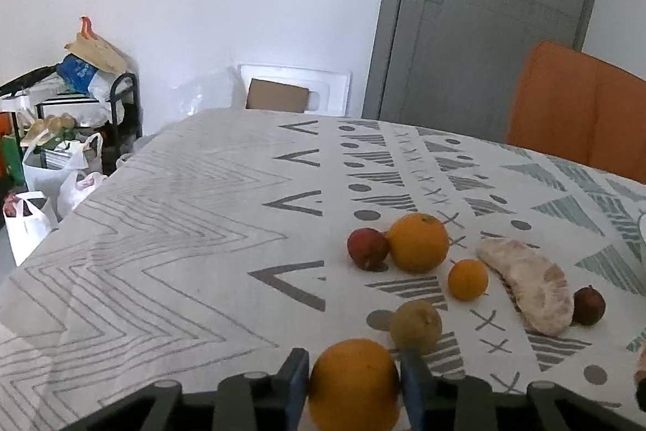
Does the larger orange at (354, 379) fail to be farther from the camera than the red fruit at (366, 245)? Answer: yes
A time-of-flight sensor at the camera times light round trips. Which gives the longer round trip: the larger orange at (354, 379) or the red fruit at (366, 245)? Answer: the red fruit
